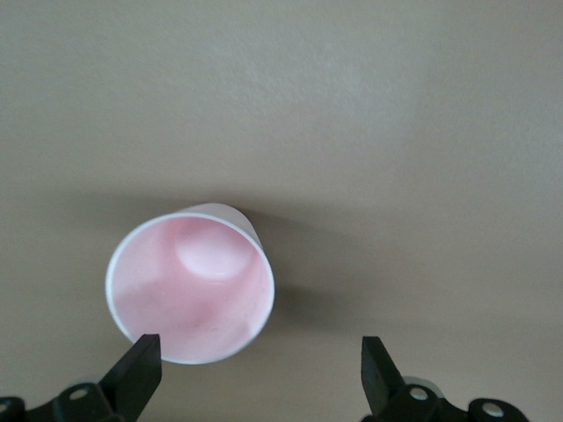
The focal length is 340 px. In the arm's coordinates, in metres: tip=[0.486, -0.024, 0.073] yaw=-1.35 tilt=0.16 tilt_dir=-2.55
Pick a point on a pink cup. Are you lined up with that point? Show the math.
Pink cup: pixel (190, 277)
Where the gripper would land: (263, 274)
Offset right in the image ≈ -0.049 m
Offset up in the image ≈ 0.005 m
Image right, in the arm's axes = (cos(yaw), sin(yaw)) = (cos(-1.35), sin(-1.35)) = (0.219, -0.976)
Image up, in the arm's axes = (-sin(yaw), cos(yaw)) = (0.976, 0.219)
Move = offset right × image right + offset up × image up = -0.049 × (0.219, -0.976) + 0.005 × (0.976, 0.219) = (-0.006, 0.049) m
New position = tip + move = (0.486, -0.024) + (-0.006, 0.049) = (0.480, 0.025) m
Length of the move = √((-0.006)² + 0.049²) = 0.049 m
Lined up (within 0.02 m)? 0.049 ≥ 0.02, so no
